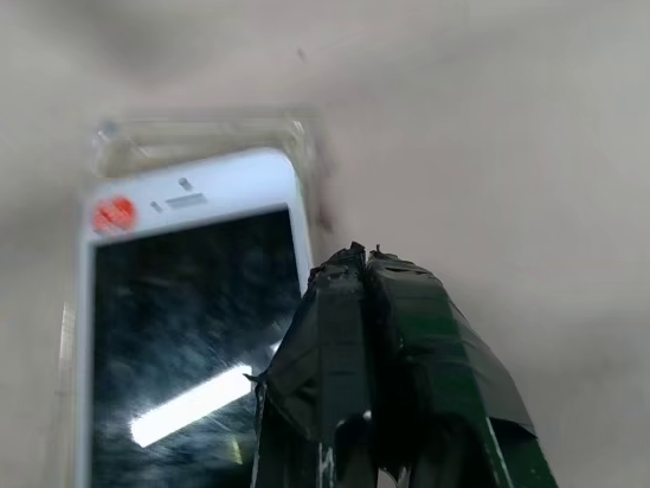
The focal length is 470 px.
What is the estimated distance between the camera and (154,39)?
0.135m

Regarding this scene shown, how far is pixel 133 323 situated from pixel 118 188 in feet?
0.118

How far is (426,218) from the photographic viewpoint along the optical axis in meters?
0.122

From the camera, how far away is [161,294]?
4.47 inches

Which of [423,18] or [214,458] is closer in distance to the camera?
[214,458]

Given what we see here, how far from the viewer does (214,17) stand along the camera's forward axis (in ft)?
0.454

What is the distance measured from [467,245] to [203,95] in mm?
84

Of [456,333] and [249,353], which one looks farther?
[249,353]

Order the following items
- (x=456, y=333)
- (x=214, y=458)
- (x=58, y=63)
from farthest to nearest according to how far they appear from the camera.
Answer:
(x=58, y=63) → (x=214, y=458) → (x=456, y=333)

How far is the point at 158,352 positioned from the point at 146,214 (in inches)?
1.37

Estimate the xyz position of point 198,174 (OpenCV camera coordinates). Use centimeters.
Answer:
(-3.3, -1.8, 12.1)

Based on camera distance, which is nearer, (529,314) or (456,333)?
(456,333)

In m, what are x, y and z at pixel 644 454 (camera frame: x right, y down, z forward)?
(0.070, 0.046, 0.104)

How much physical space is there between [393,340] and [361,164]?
0.232 feet

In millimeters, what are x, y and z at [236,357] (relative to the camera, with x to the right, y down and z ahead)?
(-21, 26, 109)

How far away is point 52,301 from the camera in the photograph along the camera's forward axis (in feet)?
0.373

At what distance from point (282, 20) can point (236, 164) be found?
0.166 ft

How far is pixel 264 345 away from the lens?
110 mm

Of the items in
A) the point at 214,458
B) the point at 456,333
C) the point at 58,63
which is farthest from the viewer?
the point at 58,63

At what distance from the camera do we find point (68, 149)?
4.90 inches

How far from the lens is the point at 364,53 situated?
136mm

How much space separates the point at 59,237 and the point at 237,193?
47 millimetres

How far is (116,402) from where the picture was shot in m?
0.107
